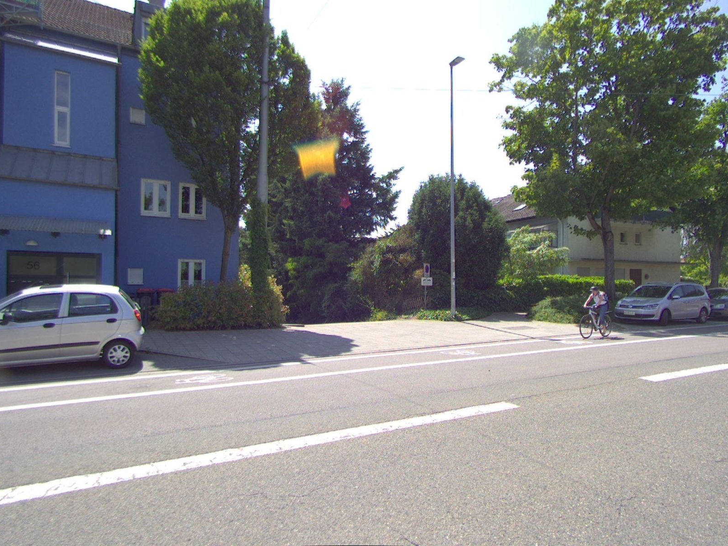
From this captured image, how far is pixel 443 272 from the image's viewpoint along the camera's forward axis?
2061 centimetres

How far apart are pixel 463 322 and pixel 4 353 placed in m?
13.0

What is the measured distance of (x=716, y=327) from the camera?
50.1ft

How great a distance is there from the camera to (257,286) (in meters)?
14.0

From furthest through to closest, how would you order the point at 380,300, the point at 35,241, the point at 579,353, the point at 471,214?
the point at 380,300 → the point at 471,214 → the point at 35,241 → the point at 579,353

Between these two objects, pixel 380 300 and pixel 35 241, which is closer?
pixel 35 241

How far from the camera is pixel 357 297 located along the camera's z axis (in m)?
26.9

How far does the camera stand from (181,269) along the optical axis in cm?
2021

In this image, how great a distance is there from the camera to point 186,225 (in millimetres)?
16394

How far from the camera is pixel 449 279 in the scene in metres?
18.2

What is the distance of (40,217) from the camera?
12.1 metres

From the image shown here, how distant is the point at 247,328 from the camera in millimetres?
12983

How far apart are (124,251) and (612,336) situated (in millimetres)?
15646

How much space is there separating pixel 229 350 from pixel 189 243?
775 cm

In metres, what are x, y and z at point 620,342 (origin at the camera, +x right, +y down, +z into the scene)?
(6.24, 1.64, 10.97)

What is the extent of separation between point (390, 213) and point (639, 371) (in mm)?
30006

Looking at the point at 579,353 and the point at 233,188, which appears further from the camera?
the point at 233,188

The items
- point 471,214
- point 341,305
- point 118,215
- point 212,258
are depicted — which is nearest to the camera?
point 118,215

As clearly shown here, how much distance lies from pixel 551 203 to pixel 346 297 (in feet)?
41.0

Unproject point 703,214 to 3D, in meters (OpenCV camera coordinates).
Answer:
(20.69, -3.41, 27.66)

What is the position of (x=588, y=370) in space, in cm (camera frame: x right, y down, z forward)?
(364, 151, 732)

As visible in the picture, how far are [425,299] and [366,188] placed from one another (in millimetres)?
17097
